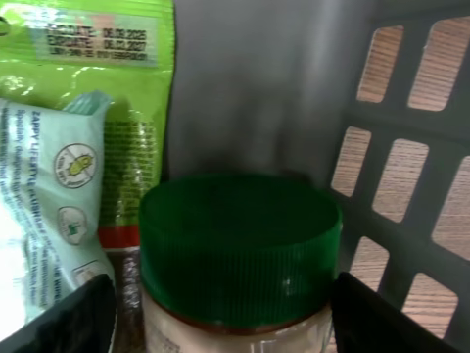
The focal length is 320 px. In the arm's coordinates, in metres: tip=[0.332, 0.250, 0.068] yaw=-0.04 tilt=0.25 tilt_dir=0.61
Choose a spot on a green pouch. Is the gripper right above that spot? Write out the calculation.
Green pouch: pixel (31, 52)
Where the gripper would land: (221, 290)
Offset right in the image: about -0.057 m
Offset up in the image: about 0.068 m
Image right, in the arm's axes = (cos(yaw), sin(yaw)) = (cos(-0.04), sin(-0.04)) = (0.999, -0.040)
Image up, in the arm's axes = (-sin(yaw), cos(yaw)) = (0.040, 0.999)
Move = offset right * image right + offset up * image up = -0.057 * (0.999, -0.040) + 0.068 * (0.040, 0.999) = (-0.054, 0.070) m
Goal = tip + move = (0.332, 0.250) + (-0.054, 0.070) = (0.278, 0.320) m
Distance to move = sqrt((-0.054)^2 + 0.070^2) = 0.088 m
Lined up (within 0.02 m)? 0.088 >= 0.02, so no
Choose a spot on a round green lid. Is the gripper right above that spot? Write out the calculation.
Round green lid: pixel (240, 230)
Where the gripper would land: (221, 290)
Offset right in the image: about 0.003 m
Offset up in the image: about 0.023 m
Image right, in the arm's axes = (cos(yaw), sin(yaw)) = (cos(-0.04), sin(-0.04)) = (0.999, -0.040)
Image up, in the arm's axes = (-sin(yaw), cos(yaw)) = (0.040, 0.999)
Move = offset right * image right + offset up * image up = 0.003 * (0.999, -0.040) + 0.023 * (0.040, 0.999) = (0.004, 0.023) m
Goal = tip + move = (0.332, 0.250) + (0.004, 0.023) = (0.336, 0.273) m
Distance to move = sqrt(0.004^2 + 0.023^2) = 0.023 m
Lined up (within 0.02 m)? 0.023 >= 0.02, so no
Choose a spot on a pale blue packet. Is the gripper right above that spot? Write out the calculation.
Pale blue packet: pixel (7, 253)
Where the gripper would land: (221, 290)
Offset right in the image: about -0.060 m
Offset up in the image: about 0.014 m
Image right, in the arm's axes = (cos(yaw), sin(yaw)) = (cos(-0.04), sin(-0.04)) = (0.999, -0.040)
Image up, in the arm's axes = (-sin(yaw), cos(yaw)) = (0.040, 0.999)
Move = offset right * image right + offset up * image up = -0.060 * (0.999, -0.040) + 0.014 * (0.040, 0.999) = (-0.059, 0.016) m
Goal = tip + move = (0.332, 0.250) + (-0.059, 0.016) = (0.273, 0.266) m
Distance to move = sqrt((-0.059)^2 + 0.016^2) = 0.061 m
Lined up (within 0.02 m)? 0.061 >= 0.02, so no
